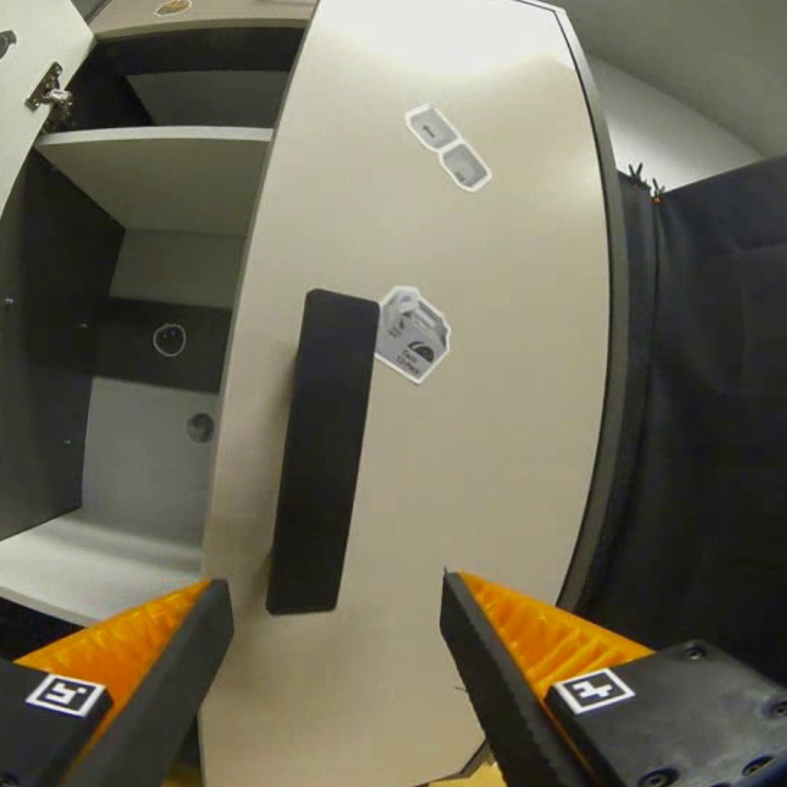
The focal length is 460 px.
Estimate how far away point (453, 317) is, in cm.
23.7
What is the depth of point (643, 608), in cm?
74.9
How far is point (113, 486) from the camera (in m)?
0.54
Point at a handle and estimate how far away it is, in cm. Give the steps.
Position in the image: (329, 408)
Opposite edges: (285, 450), (359, 460)
Span in the image = √((359 - 285)² + (460 - 450)²) = 75 px
Real span ≈ 2.8 cm
Distance from the camera = focal length · real span / span in the image = 460 · 2.8 / 75 = 17.2 cm
